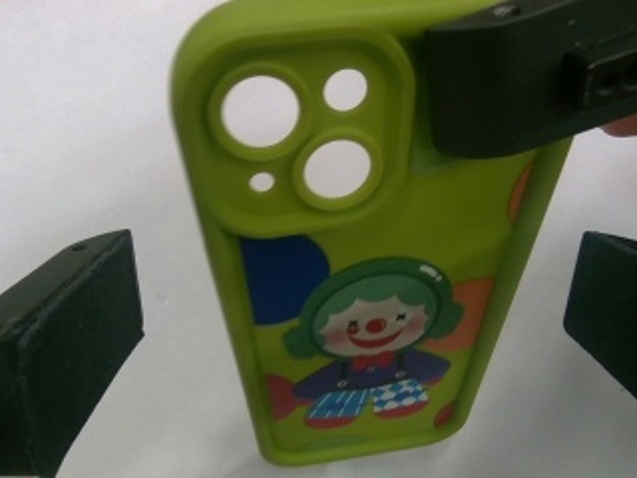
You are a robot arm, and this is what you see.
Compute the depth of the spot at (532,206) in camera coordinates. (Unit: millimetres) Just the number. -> 98
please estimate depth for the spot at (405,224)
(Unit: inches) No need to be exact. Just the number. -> 4
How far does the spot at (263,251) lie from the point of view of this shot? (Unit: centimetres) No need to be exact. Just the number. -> 9
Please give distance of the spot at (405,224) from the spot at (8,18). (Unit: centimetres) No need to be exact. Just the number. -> 33
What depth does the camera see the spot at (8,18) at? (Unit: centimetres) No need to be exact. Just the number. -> 28
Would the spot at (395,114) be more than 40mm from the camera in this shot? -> yes
